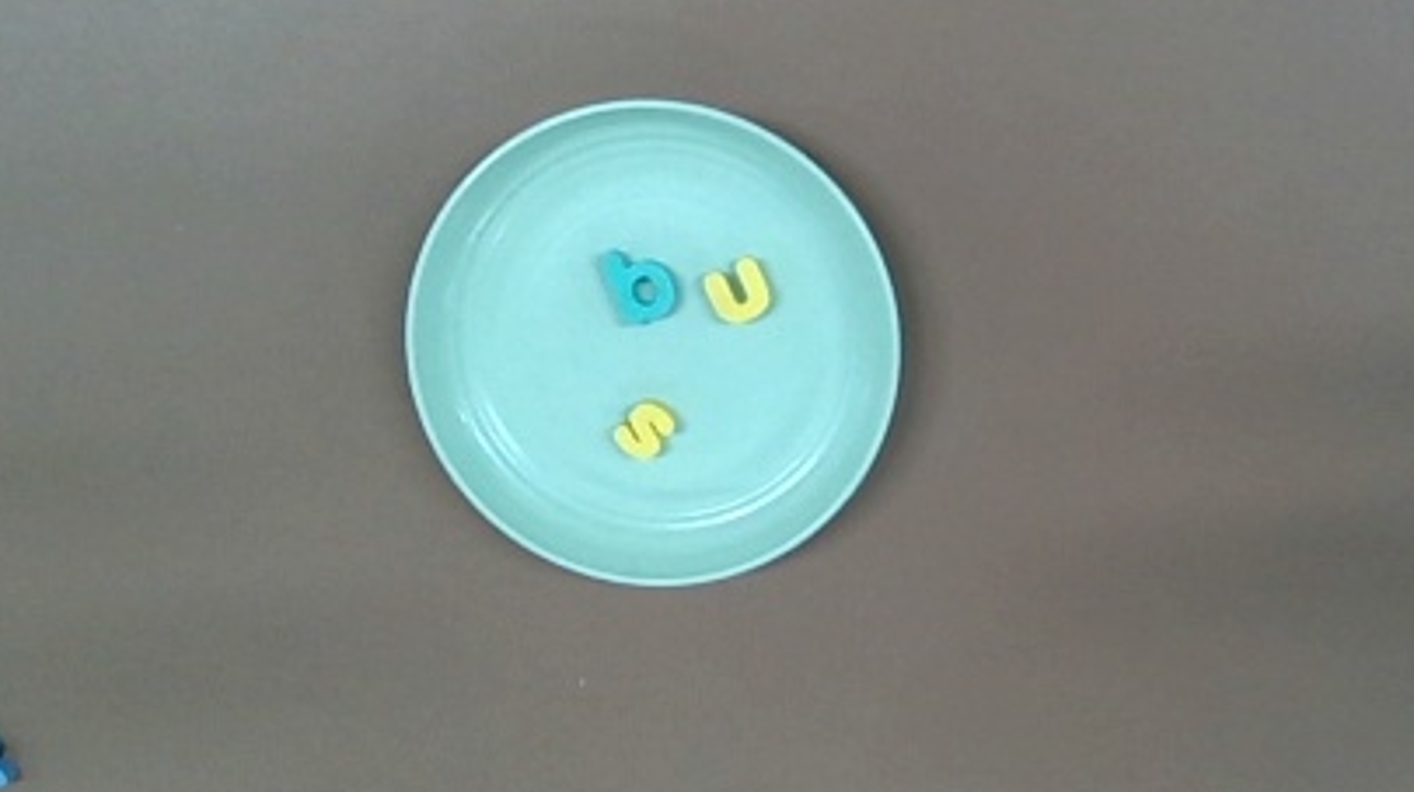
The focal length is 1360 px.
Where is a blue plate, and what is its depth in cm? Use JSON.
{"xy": [542, 350], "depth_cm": 56.1}
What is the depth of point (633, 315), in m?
0.554
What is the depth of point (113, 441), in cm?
57.9
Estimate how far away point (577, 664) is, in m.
0.595
